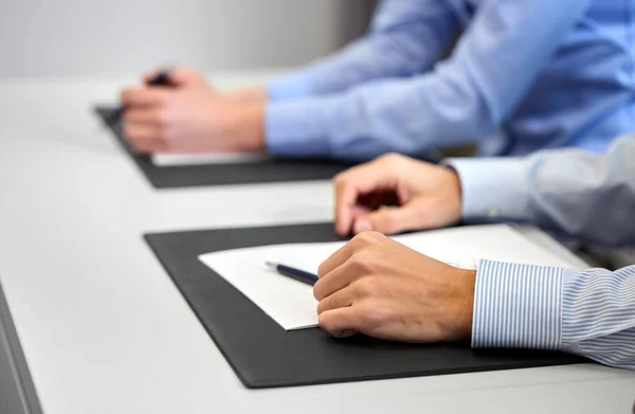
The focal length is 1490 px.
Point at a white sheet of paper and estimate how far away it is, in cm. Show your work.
Location: (310, 256)
Endpoints: (224, 279), (574, 266)
Size in the image = sqrt((574 - 224)^2 + (279 - 266)^2) = 350 px
True size ≈ 29.4 cm
Distance = focal length * true size / size in the image = 1490 * 29.4 / 350 = 125.2 cm
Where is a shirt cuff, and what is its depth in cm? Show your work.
Location: (518, 306)
Endpoints: (474, 300), (561, 312)
Size in the image = sqrt((561 - 474)^2 + (312 - 300)^2) = 88 px
True size ≈ 6.5 cm
Distance = focal length * true size / size in the image = 1490 * 6.5 / 88 = 110.1 cm
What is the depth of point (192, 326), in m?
1.124
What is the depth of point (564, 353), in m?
1.114
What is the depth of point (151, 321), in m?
1.132
